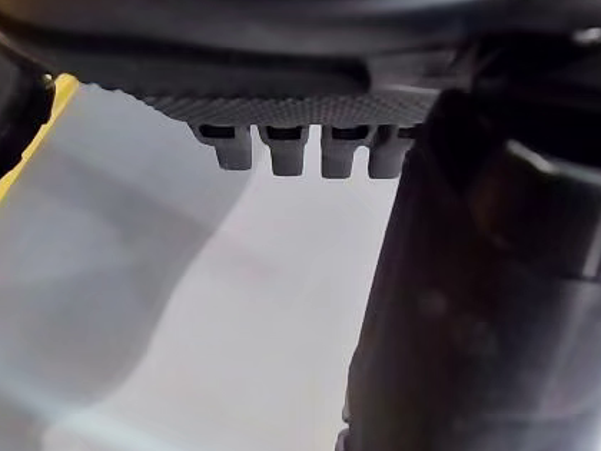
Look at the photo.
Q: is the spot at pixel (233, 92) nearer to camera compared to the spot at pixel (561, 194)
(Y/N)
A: N.
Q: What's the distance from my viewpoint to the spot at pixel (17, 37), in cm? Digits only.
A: 5.4
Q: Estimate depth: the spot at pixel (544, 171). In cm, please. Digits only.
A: 4.1
